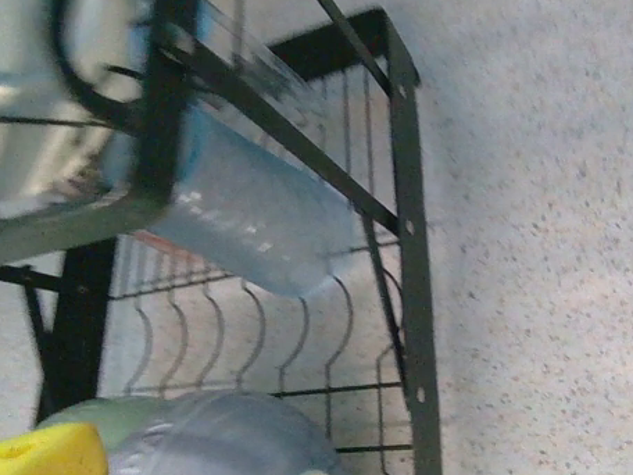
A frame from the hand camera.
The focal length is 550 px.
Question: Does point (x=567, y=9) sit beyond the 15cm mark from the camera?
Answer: yep

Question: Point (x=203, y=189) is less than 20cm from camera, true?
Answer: nope

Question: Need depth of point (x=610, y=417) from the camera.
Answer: 27.7cm

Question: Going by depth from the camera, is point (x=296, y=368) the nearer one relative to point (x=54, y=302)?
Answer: yep

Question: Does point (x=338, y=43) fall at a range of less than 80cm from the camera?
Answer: yep

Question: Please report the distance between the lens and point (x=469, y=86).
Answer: 38.6cm

